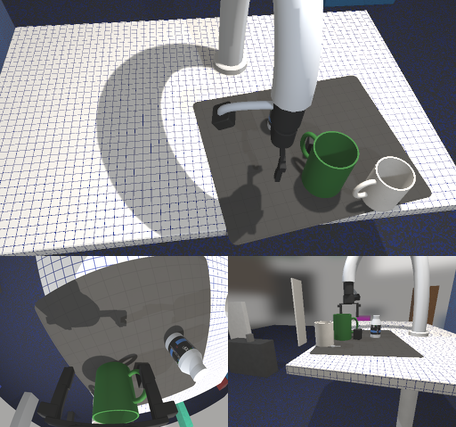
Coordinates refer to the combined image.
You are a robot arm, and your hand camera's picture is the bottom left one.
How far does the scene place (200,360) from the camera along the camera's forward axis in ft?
0.458

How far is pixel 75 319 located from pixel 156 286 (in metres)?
0.154

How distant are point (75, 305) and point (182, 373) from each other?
332 millimetres

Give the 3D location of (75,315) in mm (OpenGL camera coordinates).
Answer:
(-68, 47, -184)

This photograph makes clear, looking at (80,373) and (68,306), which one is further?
(80,373)

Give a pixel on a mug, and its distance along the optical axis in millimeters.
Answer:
(115,394), 168 millimeters

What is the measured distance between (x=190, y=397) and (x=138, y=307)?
1.653 ft

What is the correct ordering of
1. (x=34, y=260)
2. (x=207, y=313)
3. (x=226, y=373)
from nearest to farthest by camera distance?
(x=207, y=313) → (x=226, y=373) → (x=34, y=260)

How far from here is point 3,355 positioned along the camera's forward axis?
3.570 ft

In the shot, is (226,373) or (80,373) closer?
(80,373)

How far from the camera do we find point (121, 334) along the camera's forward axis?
208mm

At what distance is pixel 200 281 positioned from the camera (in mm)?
150

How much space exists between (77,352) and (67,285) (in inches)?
5.33

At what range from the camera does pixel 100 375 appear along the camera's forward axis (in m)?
0.220

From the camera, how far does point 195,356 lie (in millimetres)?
144

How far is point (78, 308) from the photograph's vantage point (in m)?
0.179

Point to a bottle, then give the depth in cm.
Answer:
(186, 356), 15.4 cm

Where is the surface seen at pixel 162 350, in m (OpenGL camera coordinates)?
(0.110, -0.020, -0.232)

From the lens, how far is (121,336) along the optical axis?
0.690 ft
